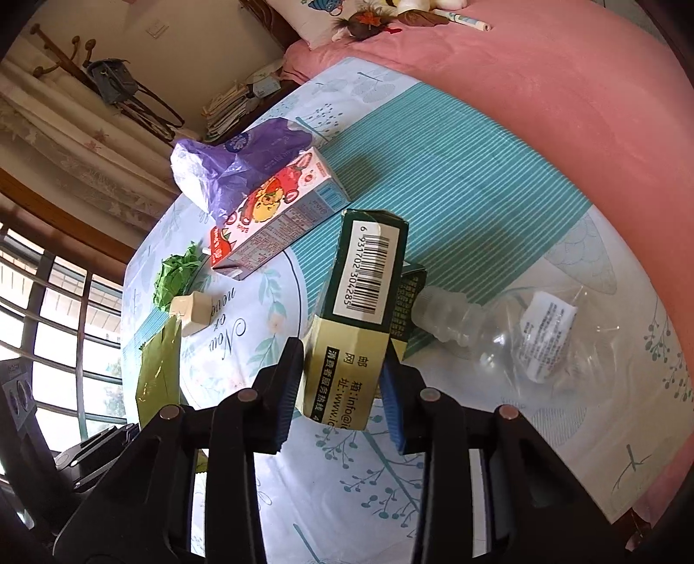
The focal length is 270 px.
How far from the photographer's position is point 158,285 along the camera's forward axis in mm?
271

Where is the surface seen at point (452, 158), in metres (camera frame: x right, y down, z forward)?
(0.094, -0.095, 0.196)

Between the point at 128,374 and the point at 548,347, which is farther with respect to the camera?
the point at 128,374

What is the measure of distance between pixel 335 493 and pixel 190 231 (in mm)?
383

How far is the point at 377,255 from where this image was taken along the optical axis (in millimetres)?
106

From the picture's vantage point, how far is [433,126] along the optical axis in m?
0.217

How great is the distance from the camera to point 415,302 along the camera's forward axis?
14.8 cm

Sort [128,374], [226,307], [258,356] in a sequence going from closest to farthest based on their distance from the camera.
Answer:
[258,356]
[226,307]
[128,374]

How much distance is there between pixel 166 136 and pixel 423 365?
1152 mm

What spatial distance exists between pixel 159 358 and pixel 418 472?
185mm

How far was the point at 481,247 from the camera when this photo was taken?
6.36 inches

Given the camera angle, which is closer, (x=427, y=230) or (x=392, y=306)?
(x=392, y=306)

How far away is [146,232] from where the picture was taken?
2.607 ft

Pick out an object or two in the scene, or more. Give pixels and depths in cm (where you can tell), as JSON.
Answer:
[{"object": "pink bed", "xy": [521, 87], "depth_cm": 33.1}, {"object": "clear crushed bottle", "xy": [521, 334]}]

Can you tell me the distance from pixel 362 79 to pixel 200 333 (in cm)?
39.2

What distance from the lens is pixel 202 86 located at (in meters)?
0.933

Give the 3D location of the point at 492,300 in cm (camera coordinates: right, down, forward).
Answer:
(9.6, 1.8, 14.7)

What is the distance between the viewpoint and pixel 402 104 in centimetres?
24.7
